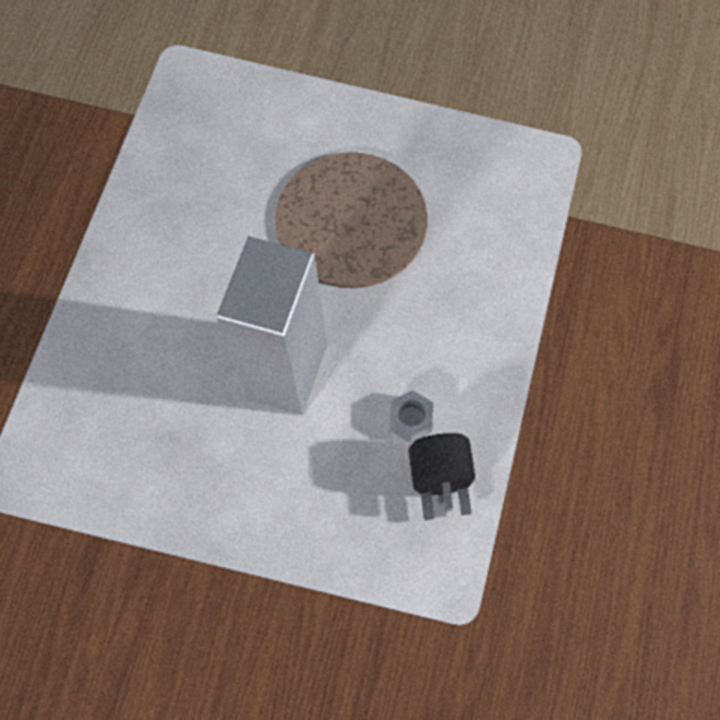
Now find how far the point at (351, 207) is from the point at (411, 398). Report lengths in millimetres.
142
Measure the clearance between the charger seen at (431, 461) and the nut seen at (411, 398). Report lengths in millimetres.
8
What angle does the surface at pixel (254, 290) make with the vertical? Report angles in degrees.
90
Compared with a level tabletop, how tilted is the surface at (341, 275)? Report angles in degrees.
0
